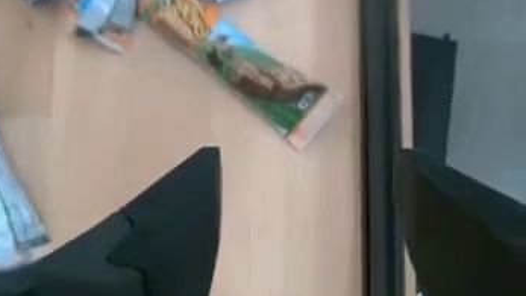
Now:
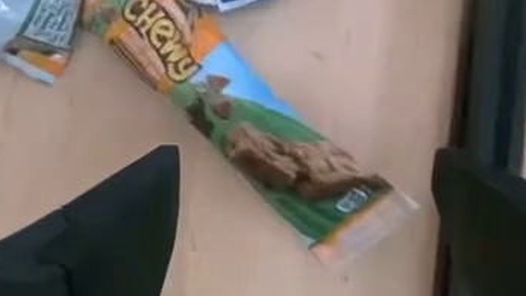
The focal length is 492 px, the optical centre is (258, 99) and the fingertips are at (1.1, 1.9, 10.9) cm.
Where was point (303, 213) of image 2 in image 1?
[279, 112]
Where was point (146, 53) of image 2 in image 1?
[181, 25]
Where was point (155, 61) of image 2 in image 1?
[186, 29]
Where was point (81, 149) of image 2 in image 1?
[141, 91]
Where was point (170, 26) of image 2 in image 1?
[193, 8]
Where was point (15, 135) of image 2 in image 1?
[102, 85]
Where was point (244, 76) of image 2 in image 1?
[237, 34]
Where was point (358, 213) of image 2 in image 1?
[310, 109]
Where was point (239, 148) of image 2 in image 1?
[238, 74]
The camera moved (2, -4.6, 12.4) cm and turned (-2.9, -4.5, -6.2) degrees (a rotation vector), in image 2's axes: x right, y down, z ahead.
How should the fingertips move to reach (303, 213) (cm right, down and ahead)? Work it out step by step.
Same point in image 1: (279, 112)
Lens distortion: small
With the camera's turn undone = (279, 112) rotated by (2.9, 4.5, 6.2) degrees = (318, 91)
Parallax in y = 91 - 213 = -122 px
Pixels from centre = 91 - 99 = -8 px
Depth = (focal length * move down - pixels from centre * move ahead) / parallax = (492 * (-4.6) - (-8) * 12.4) / (-122) = (-2263.2 - (-99.2)) / (-122) = -2164 / (-122) = 17.7 cm
Right of the camera = (x - centre x) * depth / focal length = (303 - 258) * 17.7 / 492 = 1.6 cm
Down from the camera = (y - centre y) * depth / focal length = (213 - 99) * 17.7 / 492 = 4.1 cm
Offset = (right, down, depth) - fingertips = (1.6, 4.1, 17.7) - (1.1, 1.9, 10.9) = (0.5, 2.2, 6.8) cm
If I closed now, would that point be between the fingertips? no
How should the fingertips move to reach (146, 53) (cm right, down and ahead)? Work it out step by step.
Same point in image 1: (181, 25)
Lens distortion: small
With the camera's turn undone = (181, 25) rotated by (2.9, 4.5, 6.2) degrees = (229, -6)
Parallax in x = 229 - 146 = 83 px
Pixels from centre = 229 - 258 = -29 px
Depth = (focal length * move right - pixels from centre * move ahead) / parallax = (492 * 2 - (-29) * 12.4) / 83 = (984 - (-359.6)) / 83 = 1343.6 / 83 = 16.2 cm
Right of the camera = (x - centre x) * depth / focal length = (146 - 258) * 16.2 / 492 = -3.7 cm
Down from the camera = (y - centre y) * depth / focal length = (53 - 99) * 16.2 / 492 = -1.5 cm
Offset = (right, down, depth) - fingertips = (-3.7, -1.5, 16.2) - (1.1, 1.9, 10.9) = (-4.8, -3.4, 5.3) cm
If I closed now, would that point be between the fingertips? no
